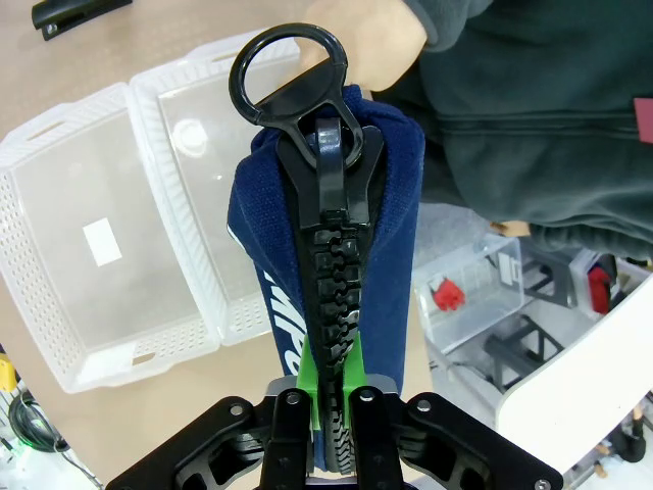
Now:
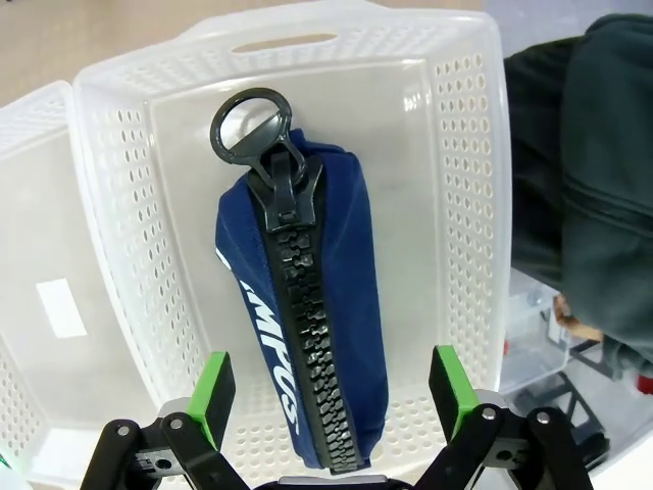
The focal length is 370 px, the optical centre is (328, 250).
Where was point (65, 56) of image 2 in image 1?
[98, 75]
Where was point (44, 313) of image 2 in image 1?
[88, 250]
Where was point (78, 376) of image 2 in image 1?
[113, 296]
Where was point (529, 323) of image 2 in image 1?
[479, 272]
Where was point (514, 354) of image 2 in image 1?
[471, 305]
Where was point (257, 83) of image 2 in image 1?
[222, 79]
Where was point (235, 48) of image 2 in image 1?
[212, 60]
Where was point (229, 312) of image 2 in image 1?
[219, 220]
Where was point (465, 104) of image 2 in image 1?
hidden
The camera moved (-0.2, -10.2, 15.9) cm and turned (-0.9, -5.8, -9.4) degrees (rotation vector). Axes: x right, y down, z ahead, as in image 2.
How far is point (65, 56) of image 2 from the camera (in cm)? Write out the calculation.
Same point in image 1: (98, 75)
Lens distortion: too large to triangulate
Depth by eye ≈ 18.9 cm
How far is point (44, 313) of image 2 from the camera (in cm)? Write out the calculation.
Same point in image 1: (88, 250)
Lens distortion: too large to triangulate
Depth by eye ≈ 24.2 cm
